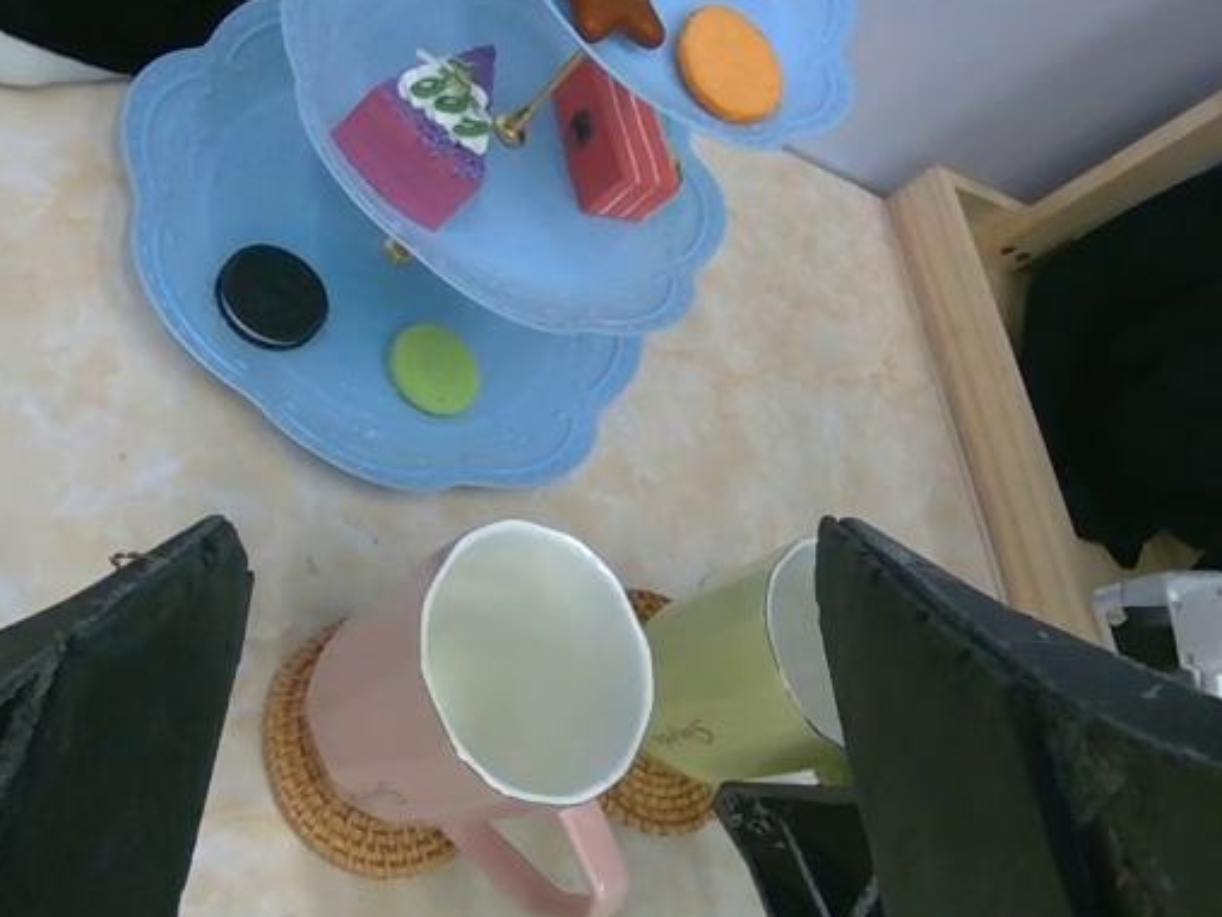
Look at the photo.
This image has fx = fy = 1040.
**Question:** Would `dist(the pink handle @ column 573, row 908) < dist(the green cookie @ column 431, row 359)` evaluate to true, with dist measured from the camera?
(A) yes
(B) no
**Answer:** (A)

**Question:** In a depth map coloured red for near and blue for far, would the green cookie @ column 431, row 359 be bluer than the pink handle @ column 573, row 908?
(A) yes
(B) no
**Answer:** (A)

